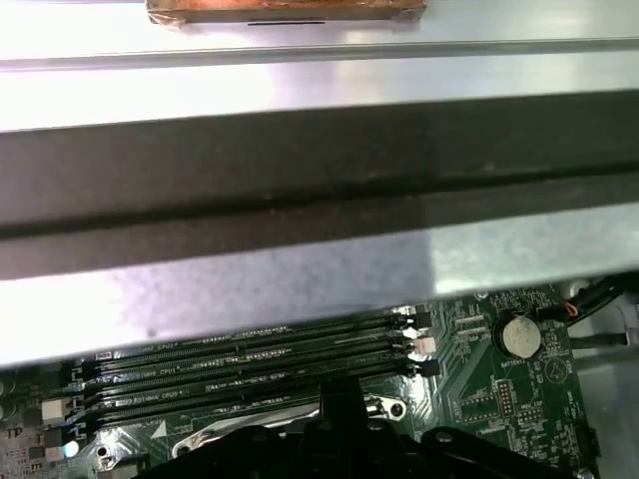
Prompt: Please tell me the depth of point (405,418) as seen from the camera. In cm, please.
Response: 18.0

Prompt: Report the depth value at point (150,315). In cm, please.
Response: 3.2

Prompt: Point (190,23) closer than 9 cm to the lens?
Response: no

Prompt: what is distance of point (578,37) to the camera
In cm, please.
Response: 25.2

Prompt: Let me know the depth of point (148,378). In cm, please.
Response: 16.6

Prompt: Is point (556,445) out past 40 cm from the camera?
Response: no

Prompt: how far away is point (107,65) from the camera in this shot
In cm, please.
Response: 20.9

